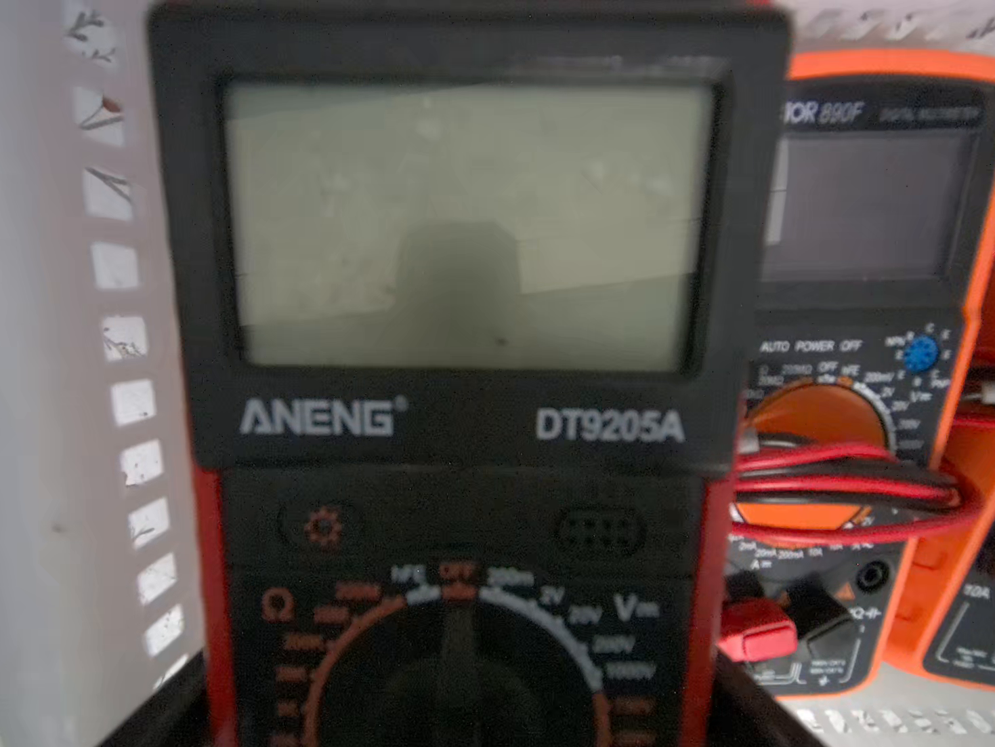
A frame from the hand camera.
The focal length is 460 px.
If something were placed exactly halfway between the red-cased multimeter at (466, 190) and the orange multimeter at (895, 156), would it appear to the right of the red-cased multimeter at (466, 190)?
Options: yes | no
yes
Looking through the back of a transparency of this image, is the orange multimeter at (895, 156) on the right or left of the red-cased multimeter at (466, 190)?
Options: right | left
left
